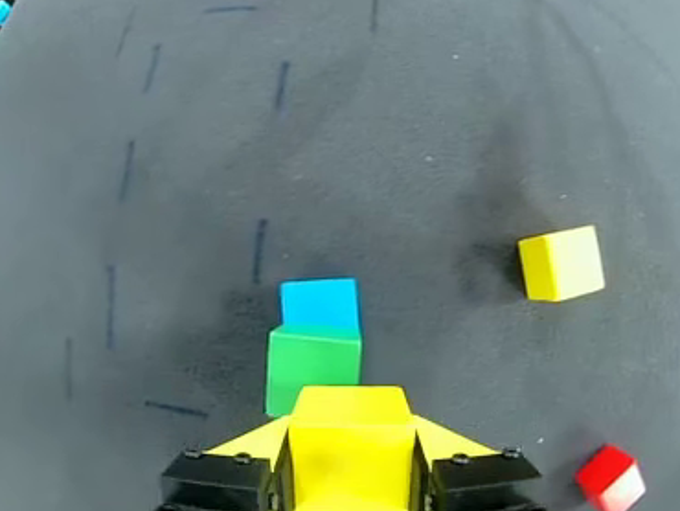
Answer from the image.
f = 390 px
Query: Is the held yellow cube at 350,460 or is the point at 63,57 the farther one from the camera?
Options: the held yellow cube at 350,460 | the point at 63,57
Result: the point at 63,57
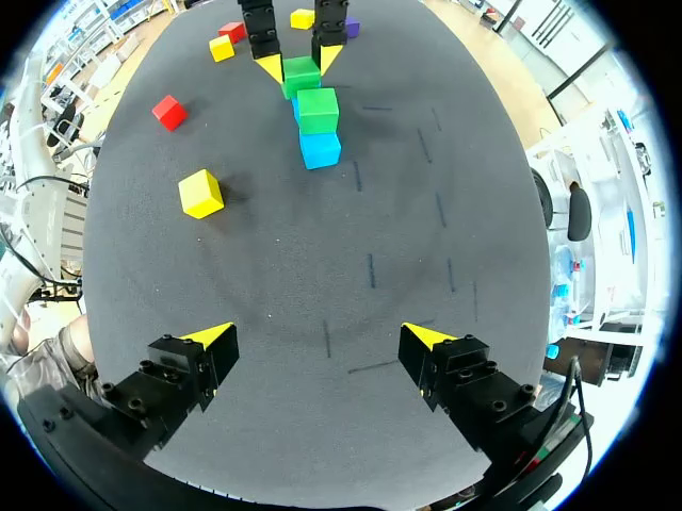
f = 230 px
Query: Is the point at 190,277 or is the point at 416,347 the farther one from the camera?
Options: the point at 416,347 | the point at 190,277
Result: the point at 190,277
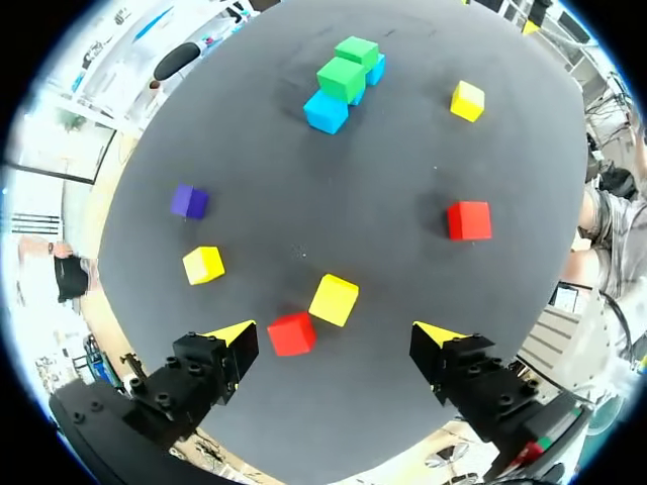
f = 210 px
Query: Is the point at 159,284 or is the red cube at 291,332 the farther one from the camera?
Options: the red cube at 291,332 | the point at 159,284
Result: the point at 159,284
